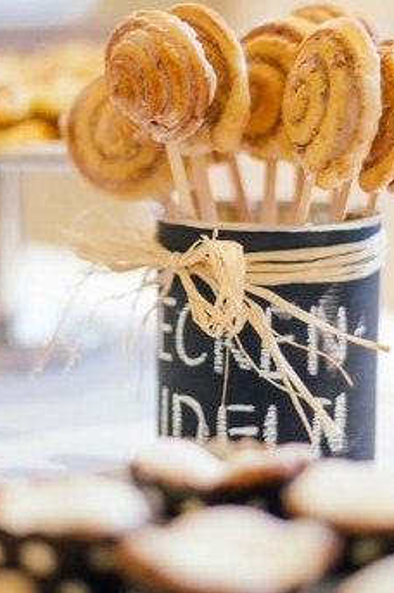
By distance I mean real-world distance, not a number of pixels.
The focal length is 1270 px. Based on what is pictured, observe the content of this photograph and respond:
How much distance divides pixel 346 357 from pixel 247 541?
1.07 ft

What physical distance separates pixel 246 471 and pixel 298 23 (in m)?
0.39

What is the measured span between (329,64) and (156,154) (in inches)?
7.6

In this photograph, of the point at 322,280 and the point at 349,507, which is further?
the point at 322,280

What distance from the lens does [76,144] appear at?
0.90 m

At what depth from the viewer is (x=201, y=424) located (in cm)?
79

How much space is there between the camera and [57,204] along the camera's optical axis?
3.50 m

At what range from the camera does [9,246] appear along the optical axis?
1.33 meters

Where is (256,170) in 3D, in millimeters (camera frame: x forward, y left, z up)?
(2996, -142, 300)

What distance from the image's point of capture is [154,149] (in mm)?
889

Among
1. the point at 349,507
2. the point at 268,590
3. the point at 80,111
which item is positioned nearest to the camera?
the point at 268,590

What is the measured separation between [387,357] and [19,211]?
43cm

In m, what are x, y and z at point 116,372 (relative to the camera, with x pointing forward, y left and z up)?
(1.19, 0.08, -0.07)

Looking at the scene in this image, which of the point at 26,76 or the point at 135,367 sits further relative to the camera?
the point at 26,76

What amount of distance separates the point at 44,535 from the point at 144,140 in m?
0.43

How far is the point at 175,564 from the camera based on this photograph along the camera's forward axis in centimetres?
45

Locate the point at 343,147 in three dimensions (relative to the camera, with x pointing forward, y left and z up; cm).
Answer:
(74, -9, 9)

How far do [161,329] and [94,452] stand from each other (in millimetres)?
162

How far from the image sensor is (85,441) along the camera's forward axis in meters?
0.97

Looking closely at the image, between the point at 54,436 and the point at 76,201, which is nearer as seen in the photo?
the point at 54,436

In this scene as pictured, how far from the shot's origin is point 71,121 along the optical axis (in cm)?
91

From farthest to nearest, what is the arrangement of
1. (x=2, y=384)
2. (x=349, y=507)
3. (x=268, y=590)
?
(x=2, y=384) → (x=349, y=507) → (x=268, y=590)

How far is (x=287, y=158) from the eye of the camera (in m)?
0.87
